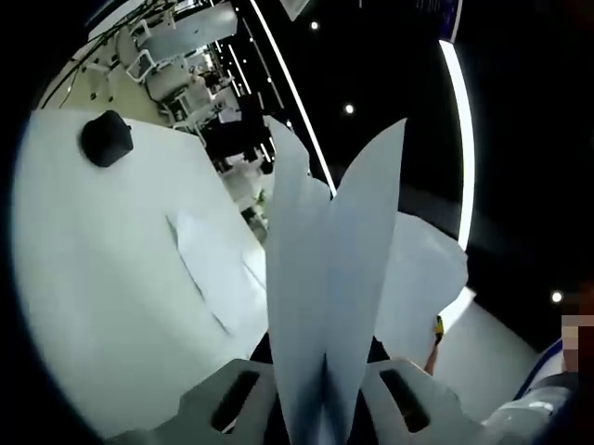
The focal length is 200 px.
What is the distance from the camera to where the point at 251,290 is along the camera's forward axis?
1.493 feet

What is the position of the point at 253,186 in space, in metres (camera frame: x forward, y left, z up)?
(2.530, 0.830, 0.498)

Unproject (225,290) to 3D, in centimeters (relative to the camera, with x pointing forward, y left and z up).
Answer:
(30.6, 15.7, -11.9)

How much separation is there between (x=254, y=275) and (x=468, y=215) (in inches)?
81.42

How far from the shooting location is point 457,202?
2.13m

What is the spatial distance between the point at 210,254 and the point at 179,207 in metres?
0.11

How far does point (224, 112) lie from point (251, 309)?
2.99 meters

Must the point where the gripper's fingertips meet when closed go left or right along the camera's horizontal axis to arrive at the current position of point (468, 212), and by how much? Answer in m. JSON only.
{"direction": "right", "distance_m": 1.593}

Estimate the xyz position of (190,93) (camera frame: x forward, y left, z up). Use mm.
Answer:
(2243, 2103, 2205)

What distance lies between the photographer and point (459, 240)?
184.1 cm

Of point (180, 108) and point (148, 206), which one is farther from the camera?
point (180, 108)

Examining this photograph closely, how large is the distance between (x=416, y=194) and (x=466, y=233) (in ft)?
4.03

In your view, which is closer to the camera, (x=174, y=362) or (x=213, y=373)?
(x=174, y=362)

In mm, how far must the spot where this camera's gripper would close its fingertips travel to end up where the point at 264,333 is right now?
296

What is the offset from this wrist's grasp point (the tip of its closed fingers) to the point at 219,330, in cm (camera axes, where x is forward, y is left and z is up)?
(7.9, 12.1, -8.8)

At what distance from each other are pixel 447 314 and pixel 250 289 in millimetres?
2654

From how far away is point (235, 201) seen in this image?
2.44 meters

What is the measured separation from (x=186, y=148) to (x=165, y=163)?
25.7 centimetres

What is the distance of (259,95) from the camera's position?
2.33 m

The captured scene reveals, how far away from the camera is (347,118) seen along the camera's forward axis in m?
3.19

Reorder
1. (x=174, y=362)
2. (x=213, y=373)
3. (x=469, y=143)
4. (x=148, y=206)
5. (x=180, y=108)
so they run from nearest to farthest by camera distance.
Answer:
1. (x=174, y=362)
2. (x=213, y=373)
3. (x=148, y=206)
4. (x=469, y=143)
5. (x=180, y=108)

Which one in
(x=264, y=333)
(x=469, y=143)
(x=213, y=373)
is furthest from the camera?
(x=469, y=143)

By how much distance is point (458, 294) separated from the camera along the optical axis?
0.734ft

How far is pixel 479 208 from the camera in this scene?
1755 millimetres

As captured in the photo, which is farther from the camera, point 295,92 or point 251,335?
point 295,92

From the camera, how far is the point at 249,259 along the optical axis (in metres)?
0.64

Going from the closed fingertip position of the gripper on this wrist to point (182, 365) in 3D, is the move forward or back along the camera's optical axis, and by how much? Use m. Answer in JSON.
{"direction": "back", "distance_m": 0.021}
